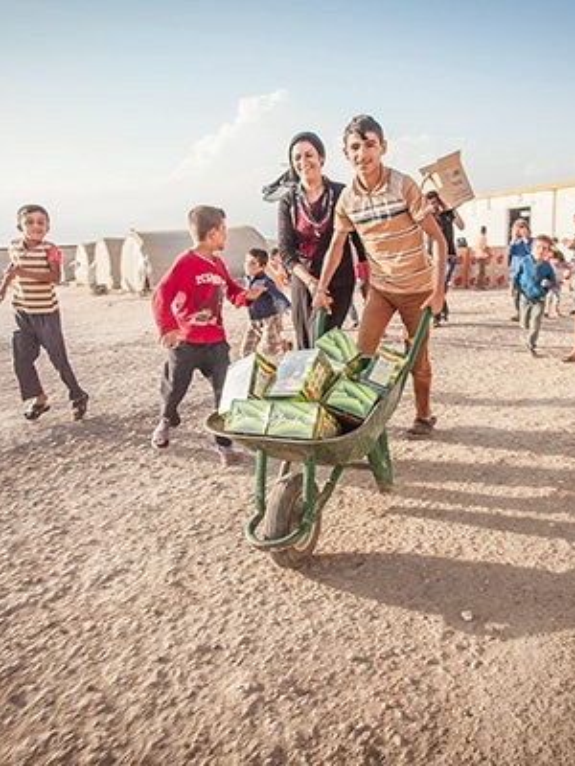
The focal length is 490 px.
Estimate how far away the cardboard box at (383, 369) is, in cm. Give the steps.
Endpoints: (393, 349), (378, 386)
True size ≈ 23.5 cm
Size in pixels = √((393 - 378)² + (386 - 349)²) = 40 px
Depth = focal length · true size / size in pixels = 490 · 23.5 / 40 = 287.9 cm
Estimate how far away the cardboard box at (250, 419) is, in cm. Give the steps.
Endpoints: (224, 417), (270, 417)
True size ≈ 22.0 cm
Size in pixels = 270 - 224 = 46 px
Depth = focal length · true size / size in pixels = 490 · 22.0 / 46 = 234.3 cm
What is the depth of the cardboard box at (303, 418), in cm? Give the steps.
Endpoints: (268, 420), (339, 425)
True size ≈ 33.3 cm
Size in pixels = √((339 - 268)² + (425 - 420)²) = 71 px
Depth = focal length · true size / size in pixels = 490 · 33.3 / 71 = 229.8 cm
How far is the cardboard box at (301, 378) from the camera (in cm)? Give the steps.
Endpoints: (274, 375), (335, 374)
True size ≈ 31.2 cm
Size in pixels = √((335 - 274)² + (375 - 374)²) = 61 px
Depth = focal length · true size / size in pixels = 490 · 31.2 / 61 = 250.6 cm
